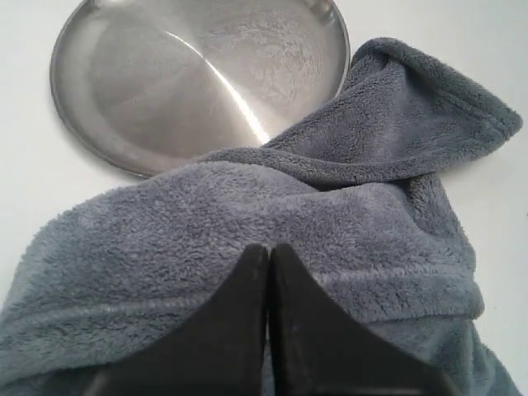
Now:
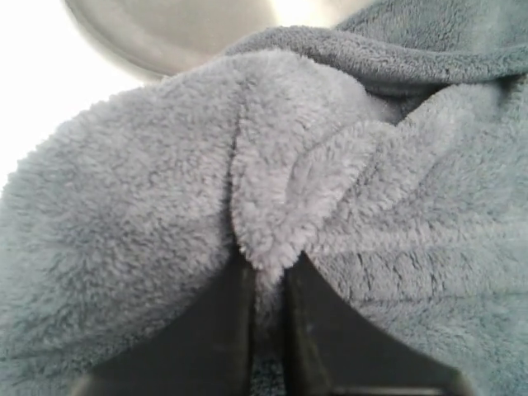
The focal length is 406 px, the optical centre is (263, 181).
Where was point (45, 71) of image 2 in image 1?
[36, 172]
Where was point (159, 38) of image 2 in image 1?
[136, 145]
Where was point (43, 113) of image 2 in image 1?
[30, 207]
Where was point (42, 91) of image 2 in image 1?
[31, 189]
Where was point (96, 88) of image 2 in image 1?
[78, 186]
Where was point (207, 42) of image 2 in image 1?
[175, 148]
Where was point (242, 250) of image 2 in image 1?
moved
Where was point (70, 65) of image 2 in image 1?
[58, 167]
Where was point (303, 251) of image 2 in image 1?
moved
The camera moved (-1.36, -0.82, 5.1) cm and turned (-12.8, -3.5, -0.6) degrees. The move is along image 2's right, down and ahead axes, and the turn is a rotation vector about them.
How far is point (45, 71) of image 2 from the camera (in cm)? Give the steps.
Match in image 1: (36, 172)
Lens distortion: small
With the camera's turn undone = (36, 172) rotated by (12.8, 3.5, 0.6) degrees = (62, 79)
Disparity in x = 62 - 45 = 17 px
Pixels from centre = 62 - 263 = -201 px
Depth = (focal length * move right - pixels from centre * move ahead) / disparity = (406 * (-1.36) - (-201) * 5.1) / 17 = (-552.16 - (-1025.1)) / 17 = 472.94 / 17 = 27.8 cm
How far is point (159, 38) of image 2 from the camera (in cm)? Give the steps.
Match in image 1: (136, 145)
Lens distortion: small
With the camera's turn undone = (136, 145) rotated by (12.8, 3.5, 0.6) degrees = (159, 50)
Disparity in y = 50 - 38 = 12 px
Pixels from centre = 50 - 181 = -131 px
Depth = (focal length * move down - pixels from centre * move ahead) / disparity = (406 * (-0.82) - (-131) * 5.1) / 12 = (-332.92 - (-668.1)) / 12 = 335.18 / 12 = 27.9 cm
